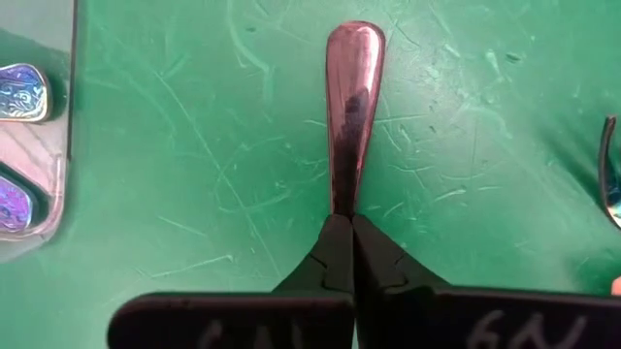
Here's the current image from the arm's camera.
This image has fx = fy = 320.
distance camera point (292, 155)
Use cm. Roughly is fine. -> The picture puts point (292, 155) at a depth of 10 centimeters.
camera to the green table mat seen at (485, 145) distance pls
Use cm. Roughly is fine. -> Seen from the camera, the green table mat seen at (485, 145) lies at a depth of 9 centimeters.
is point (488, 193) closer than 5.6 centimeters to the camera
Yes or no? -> no
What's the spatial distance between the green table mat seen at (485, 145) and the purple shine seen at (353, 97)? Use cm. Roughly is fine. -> The green table mat seen at (485, 145) and the purple shine seen at (353, 97) are 4 centimeters apart.
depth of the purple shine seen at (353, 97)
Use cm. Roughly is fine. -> Judging by eye, the purple shine seen at (353, 97) is 9 centimeters from the camera.
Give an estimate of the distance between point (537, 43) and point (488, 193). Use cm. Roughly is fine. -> Point (537, 43) and point (488, 193) are 4 centimeters apart.
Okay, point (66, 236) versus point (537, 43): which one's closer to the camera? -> Of point (66, 236) and point (537, 43), the lower depth value goes to point (537, 43).
